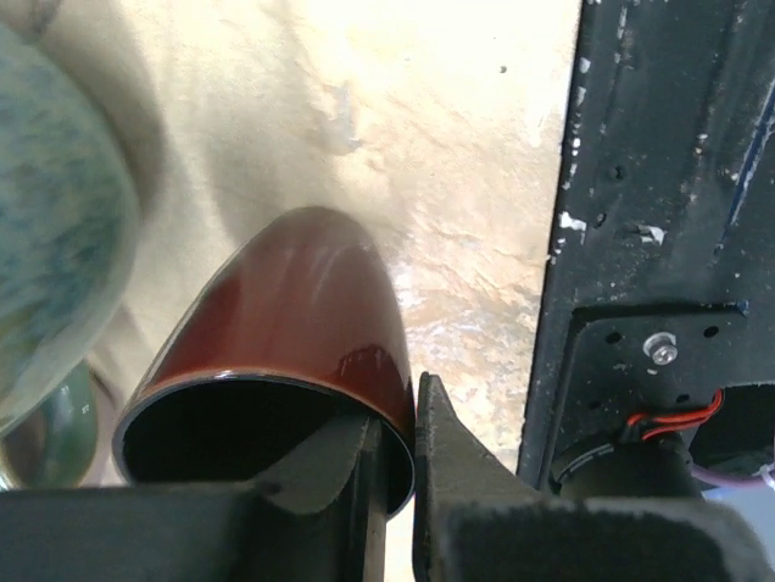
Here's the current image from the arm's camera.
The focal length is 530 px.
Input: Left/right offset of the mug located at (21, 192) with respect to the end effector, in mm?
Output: 73 left
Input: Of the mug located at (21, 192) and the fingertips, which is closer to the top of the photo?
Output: the mug located at (21, 192)
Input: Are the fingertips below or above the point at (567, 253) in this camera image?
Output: below
